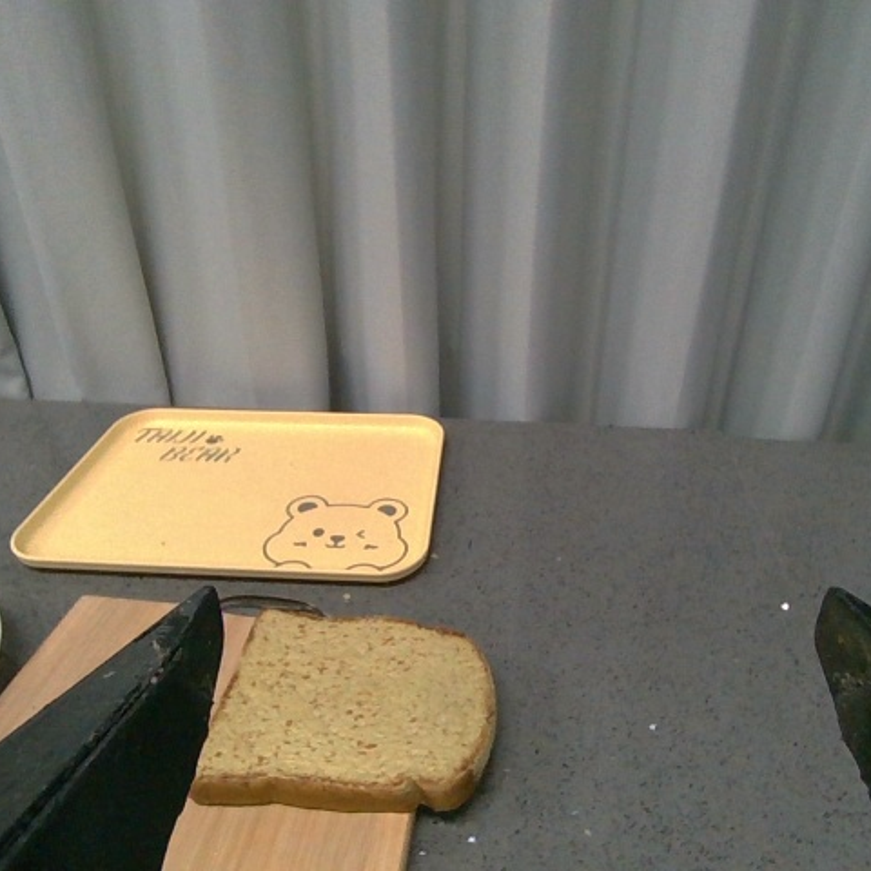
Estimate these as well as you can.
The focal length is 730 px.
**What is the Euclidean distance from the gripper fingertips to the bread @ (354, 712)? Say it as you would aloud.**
Thirty-one centimetres

